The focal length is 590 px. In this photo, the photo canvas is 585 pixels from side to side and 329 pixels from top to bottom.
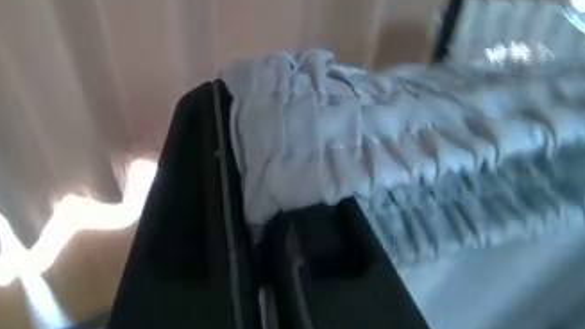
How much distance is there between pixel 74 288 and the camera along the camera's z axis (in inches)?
40.96

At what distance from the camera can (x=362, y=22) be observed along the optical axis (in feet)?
3.60

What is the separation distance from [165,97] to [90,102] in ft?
0.45

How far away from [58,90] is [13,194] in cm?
24.9

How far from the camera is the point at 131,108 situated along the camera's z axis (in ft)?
3.15

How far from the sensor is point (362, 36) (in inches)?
44.42

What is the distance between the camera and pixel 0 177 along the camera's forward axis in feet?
3.02

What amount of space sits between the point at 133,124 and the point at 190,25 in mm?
223

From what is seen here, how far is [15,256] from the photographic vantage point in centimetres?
105.3

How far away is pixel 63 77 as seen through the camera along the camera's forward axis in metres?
0.82

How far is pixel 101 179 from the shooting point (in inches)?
41.18

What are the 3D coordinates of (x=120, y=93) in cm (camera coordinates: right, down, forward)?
(-28.5, -11.7, 92.2)

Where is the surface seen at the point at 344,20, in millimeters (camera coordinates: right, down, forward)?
(88, -263, 1070)

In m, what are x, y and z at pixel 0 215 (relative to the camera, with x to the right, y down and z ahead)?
(-0.528, 0.094, 0.986)

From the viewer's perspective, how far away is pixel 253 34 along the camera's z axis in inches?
38.15
